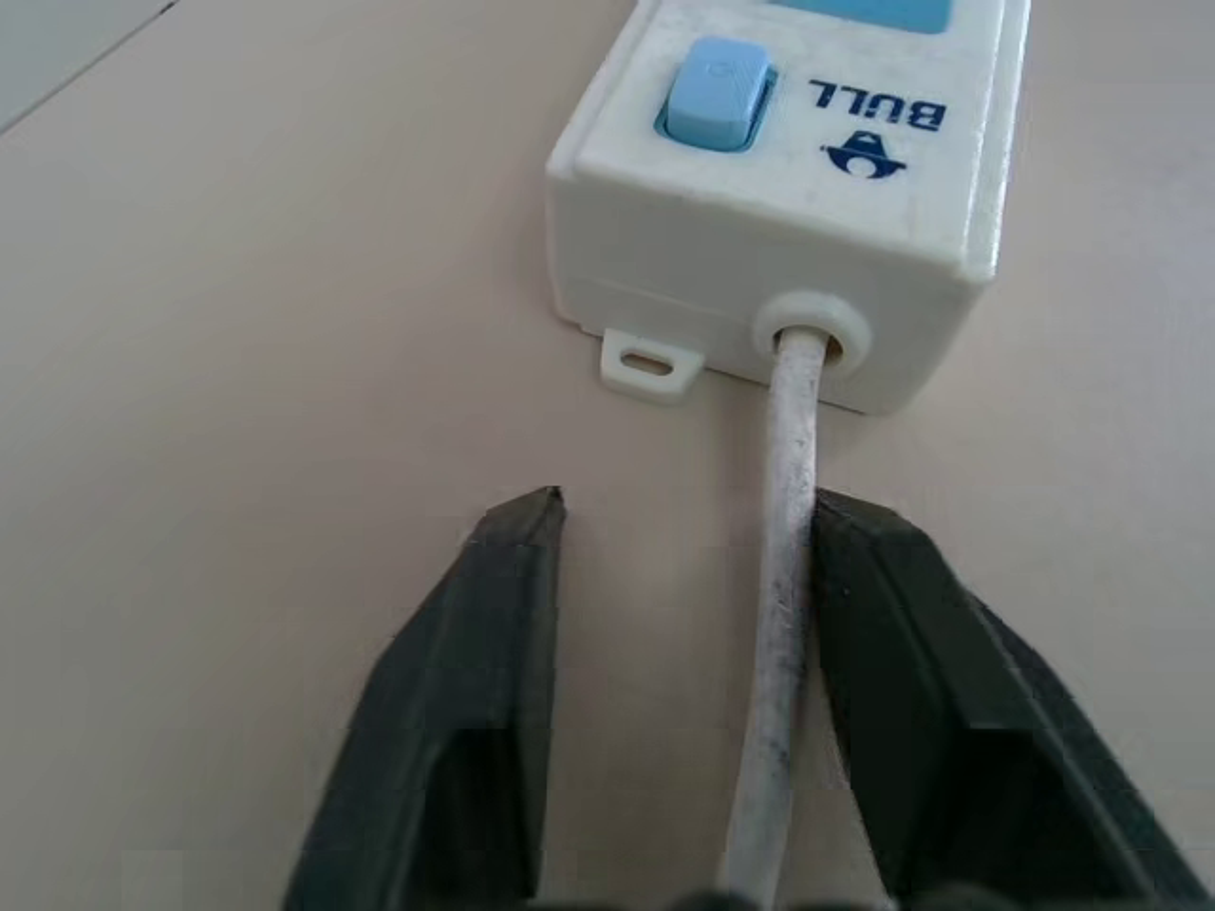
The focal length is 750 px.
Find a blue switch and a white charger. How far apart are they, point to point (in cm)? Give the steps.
Blue switch: pixel (718, 93), depth ≈ 10.0 cm
White charger: pixel (773, 166), depth ≈ 9.9 cm
Difference in the image plane ≈ 1.2 cm
Depth difference = 10.0 − 9.9 = 0.1 cm
Total distance = √(difference in the image plane² + depth difference²) = √(1.2² + 0.1²) = 1.2 cm
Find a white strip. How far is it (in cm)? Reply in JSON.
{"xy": [762, 811], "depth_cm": 8.1}
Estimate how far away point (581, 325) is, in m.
0.124
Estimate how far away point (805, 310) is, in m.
0.105
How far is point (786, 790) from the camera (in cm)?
8.2
